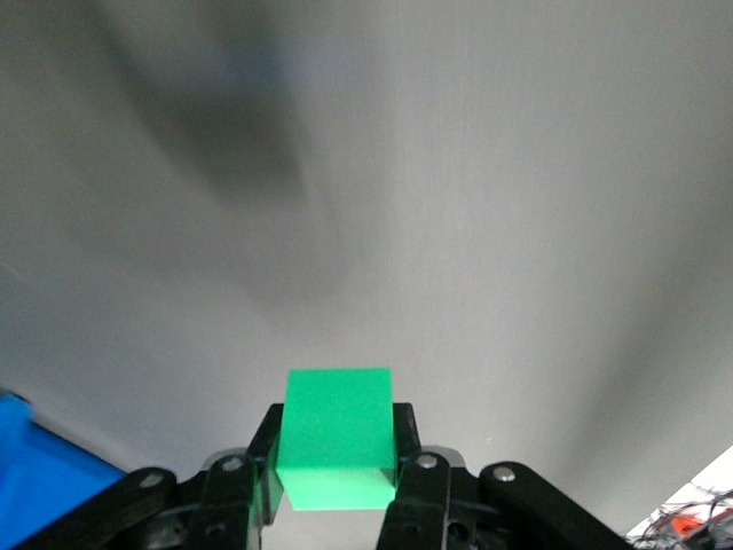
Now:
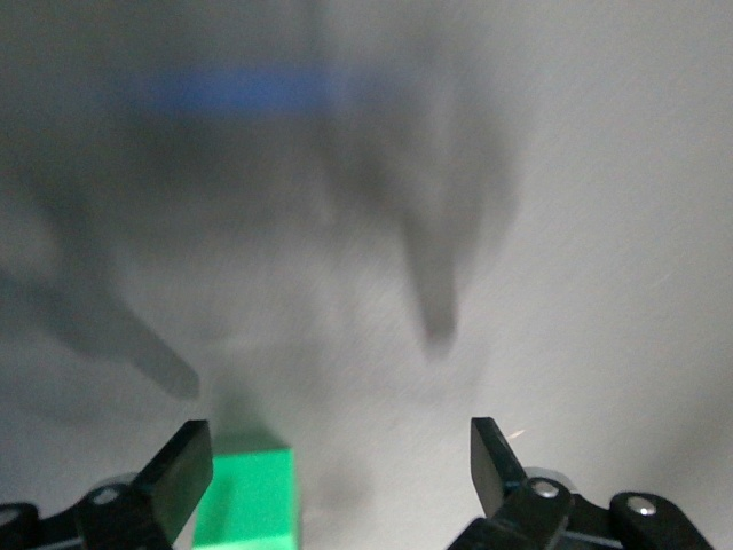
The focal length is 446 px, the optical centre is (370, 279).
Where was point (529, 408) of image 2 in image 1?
[492, 432]
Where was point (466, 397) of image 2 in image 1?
[460, 431]
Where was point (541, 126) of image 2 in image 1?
[471, 366]
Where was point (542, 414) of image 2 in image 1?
[499, 433]
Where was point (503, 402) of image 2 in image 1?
[478, 431]
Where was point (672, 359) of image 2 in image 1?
[557, 411]
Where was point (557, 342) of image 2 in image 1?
[497, 412]
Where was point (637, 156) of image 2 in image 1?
[509, 367]
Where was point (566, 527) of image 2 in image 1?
on the gripper
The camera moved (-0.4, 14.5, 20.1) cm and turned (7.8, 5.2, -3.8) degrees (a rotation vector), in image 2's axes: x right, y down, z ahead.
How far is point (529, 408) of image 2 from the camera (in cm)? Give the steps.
In image 1: (492, 432)
Lens distortion: small
With the camera's turn undone = (492, 432) rotated by (-7.8, -5.2, 3.8) degrees = (443, 507)
Shift in y = 507 - 408 = 99 px
Pixels from centre = 507 - 279 = 228 px
Depth = (focal length * move down - pixels from centre * move ahead) / shift = (446 * 14.5 - 228 * 20.1) / 99 = (6467 - 4582.8) / 99 = 1884.2 / 99 = 19.0 cm
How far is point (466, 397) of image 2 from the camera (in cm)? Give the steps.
In image 1: (460, 431)
Lens distortion: small
With the camera's turn undone = (460, 431) rotated by (-7.8, -5.2, 3.8) degrees = (410, 505)
Shift in y = 505 - 397 = 108 px
Pixels from centre = 505 - 279 = 226 px
Depth = (focal length * move down - pixels from centre * move ahead) / shift = (446 * 14.5 - 226 * 20.1) / 108 = (6467 - 4542.6) / 108 = 1924.4 / 108 = 17.8 cm
